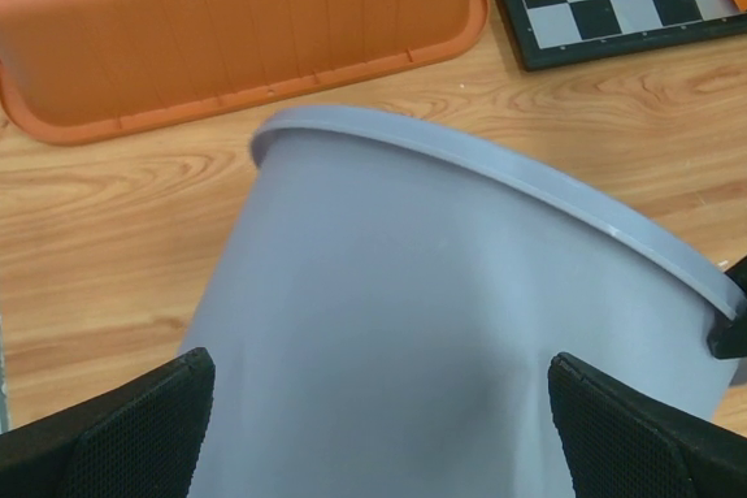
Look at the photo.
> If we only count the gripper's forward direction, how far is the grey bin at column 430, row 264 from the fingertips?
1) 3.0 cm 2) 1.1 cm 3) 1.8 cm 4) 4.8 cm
1
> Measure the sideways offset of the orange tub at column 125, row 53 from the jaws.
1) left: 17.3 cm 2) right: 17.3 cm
1
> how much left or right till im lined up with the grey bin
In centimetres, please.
Right: 1.4 cm.
